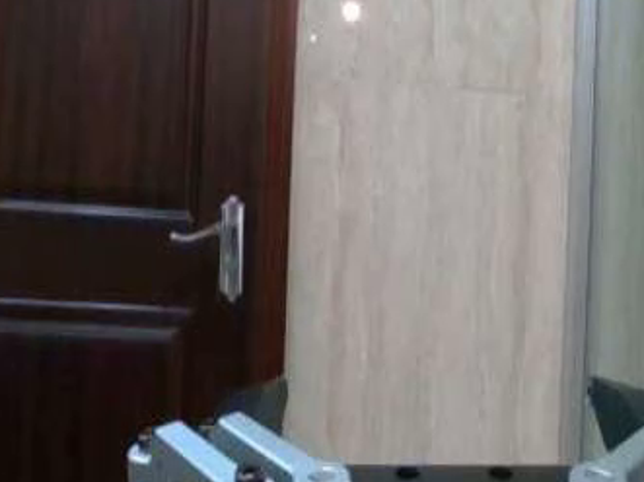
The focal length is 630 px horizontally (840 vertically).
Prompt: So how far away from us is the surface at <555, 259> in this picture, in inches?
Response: 43.2in

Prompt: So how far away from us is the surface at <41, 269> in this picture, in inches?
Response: 48.7in

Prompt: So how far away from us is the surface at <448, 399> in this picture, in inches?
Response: 43.7in

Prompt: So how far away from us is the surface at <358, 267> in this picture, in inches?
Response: 43.8in

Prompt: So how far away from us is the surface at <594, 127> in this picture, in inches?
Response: 41.4in

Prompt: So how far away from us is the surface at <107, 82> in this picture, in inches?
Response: 48.2in

